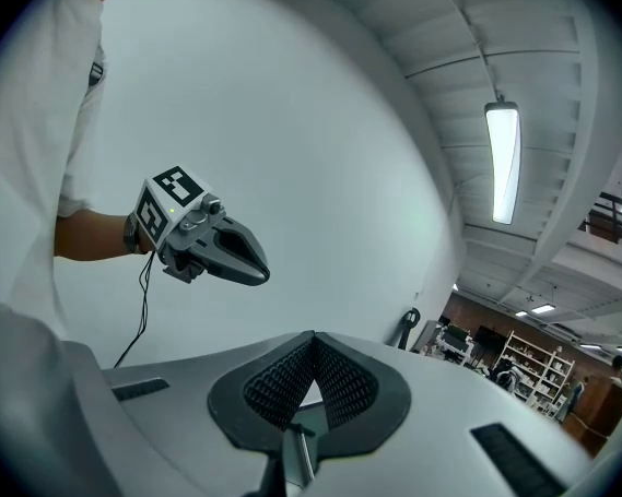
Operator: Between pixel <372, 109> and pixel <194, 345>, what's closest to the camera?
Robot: pixel <194, 345>
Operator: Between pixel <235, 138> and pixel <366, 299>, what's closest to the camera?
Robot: pixel <235, 138>
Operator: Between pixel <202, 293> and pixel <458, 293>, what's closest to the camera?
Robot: pixel <202, 293>
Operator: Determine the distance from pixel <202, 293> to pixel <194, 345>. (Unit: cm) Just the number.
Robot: 25
